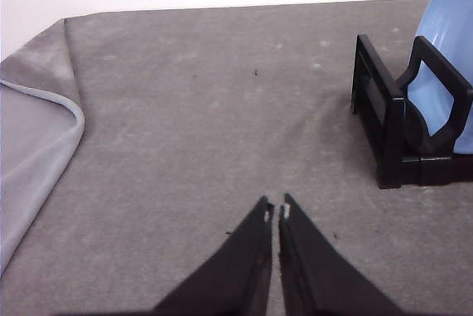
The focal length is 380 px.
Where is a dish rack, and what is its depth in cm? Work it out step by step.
Position in the image: (411, 156)
Endpoints: (440, 54), (440, 184)
Size in pixels = 184 − 54 = 130 px
Actual size ≈ 10.2 cm
Depth = focal length × actual size ÷ size in pixels = 380 × 10.2 ÷ 130 = 29.8 cm
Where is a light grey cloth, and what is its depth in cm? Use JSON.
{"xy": [216, 109], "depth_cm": 40.3}
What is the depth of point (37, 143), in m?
0.358
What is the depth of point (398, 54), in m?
0.494
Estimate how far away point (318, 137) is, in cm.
35.0
